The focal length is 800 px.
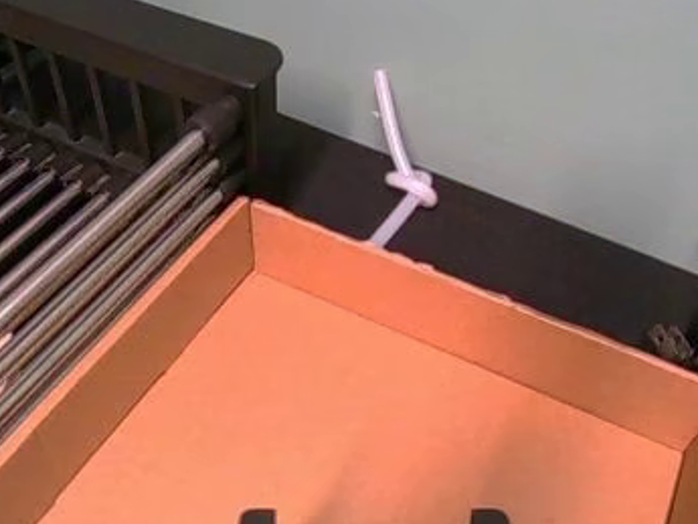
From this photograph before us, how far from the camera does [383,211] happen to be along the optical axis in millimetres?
380

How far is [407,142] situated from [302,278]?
0.112 meters

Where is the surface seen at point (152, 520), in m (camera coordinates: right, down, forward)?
(-0.066, 0.087, 0.263)

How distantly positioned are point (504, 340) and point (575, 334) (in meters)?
0.028

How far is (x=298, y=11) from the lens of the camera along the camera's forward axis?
398 millimetres

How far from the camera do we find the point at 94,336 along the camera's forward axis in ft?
0.901

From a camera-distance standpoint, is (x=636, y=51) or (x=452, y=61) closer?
(x=636, y=51)

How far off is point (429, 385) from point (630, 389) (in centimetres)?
7.4

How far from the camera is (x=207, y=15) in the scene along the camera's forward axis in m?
0.433

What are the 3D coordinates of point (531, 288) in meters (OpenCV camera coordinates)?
(0.079, 0.012, 0.347)

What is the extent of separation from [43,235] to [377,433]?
0.577 feet

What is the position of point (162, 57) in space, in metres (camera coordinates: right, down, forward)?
(-0.071, -0.078, 0.309)

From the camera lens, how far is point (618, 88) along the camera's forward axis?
0.335m

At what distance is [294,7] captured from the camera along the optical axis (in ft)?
1.306

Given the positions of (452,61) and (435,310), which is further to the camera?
(452,61)

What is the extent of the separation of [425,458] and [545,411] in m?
0.052

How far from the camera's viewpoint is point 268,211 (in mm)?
321

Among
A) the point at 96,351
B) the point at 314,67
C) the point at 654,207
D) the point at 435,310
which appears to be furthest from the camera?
the point at 314,67

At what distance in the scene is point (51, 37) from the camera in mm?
335

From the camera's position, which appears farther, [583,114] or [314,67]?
[314,67]

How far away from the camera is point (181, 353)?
31.4 centimetres

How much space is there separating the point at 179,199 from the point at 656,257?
0.223m

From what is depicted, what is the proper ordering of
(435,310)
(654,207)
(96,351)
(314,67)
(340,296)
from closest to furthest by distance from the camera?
1. (96,351)
2. (435,310)
3. (340,296)
4. (654,207)
5. (314,67)
